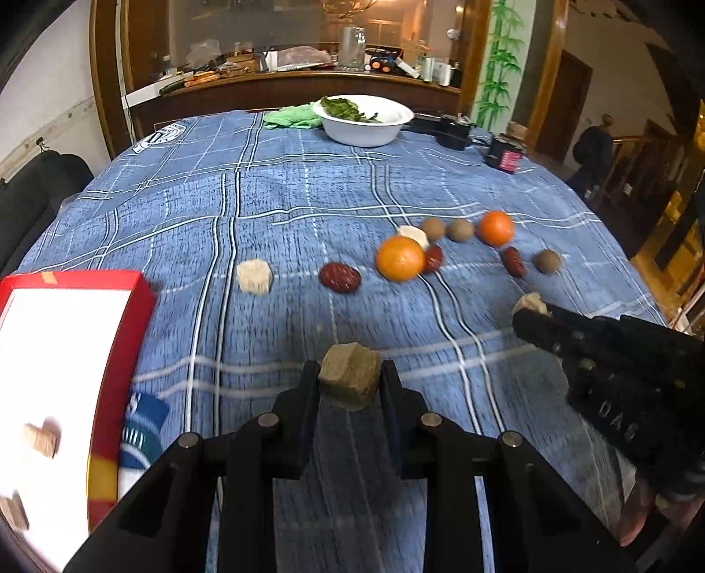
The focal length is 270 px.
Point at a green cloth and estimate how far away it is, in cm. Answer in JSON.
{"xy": [299, 116], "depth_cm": 39.5}
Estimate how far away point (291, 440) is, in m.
0.07
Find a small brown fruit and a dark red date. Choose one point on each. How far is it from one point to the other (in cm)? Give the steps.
Small brown fruit: at (461, 229), depth ≈ 20.8 cm
Dark red date: at (339, 277), depth ≈ 16.6 cm
Gap across the image ≈ 10.9 cm
Depth gap = 20.8 − 16.6 = 4.2 cm
Straight-line distance = √(gap across the image² + depth gap²) = √(10.9² + 4.2²) = 11.7 cm
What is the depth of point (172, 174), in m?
0.28
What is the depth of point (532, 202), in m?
0.30
